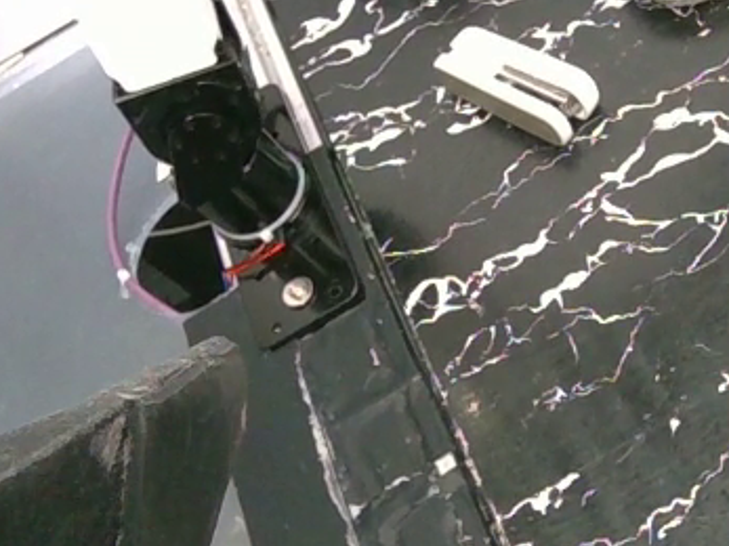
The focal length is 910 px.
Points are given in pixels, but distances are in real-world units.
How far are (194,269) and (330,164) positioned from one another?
0.11 meters

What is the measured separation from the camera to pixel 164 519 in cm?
12.5

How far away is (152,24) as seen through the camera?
0.45m

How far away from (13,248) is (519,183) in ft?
1.25

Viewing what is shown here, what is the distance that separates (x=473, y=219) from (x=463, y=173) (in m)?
0.04

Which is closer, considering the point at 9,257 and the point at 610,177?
the point at 610,177

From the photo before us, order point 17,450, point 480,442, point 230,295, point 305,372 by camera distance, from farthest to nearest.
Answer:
point 230,295 → point 305,372 → point 480,442 → point 17,450

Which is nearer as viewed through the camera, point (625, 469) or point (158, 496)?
point (158, 496)

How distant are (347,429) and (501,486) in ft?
0.32

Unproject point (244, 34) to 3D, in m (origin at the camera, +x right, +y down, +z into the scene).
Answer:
(-0.086, -0.179, 0.709)

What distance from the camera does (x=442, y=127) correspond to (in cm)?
57.1

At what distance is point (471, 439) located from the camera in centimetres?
46.3

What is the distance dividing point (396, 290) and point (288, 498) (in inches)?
4.98

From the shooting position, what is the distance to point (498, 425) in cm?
46.0

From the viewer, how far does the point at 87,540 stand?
10.6 centimetres

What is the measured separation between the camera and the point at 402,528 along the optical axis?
0.46 m

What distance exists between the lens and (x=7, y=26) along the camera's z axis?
2.628ft

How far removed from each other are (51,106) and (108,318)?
22.7cm

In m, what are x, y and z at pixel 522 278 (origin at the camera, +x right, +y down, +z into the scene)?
(0.087, 0.003, 0.493)

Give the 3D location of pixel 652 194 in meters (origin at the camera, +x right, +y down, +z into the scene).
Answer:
(0.157, -0.043, 0.478)

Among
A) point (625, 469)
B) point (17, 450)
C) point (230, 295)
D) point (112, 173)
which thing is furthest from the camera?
point (112, 173)

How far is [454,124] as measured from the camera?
0.57 metres
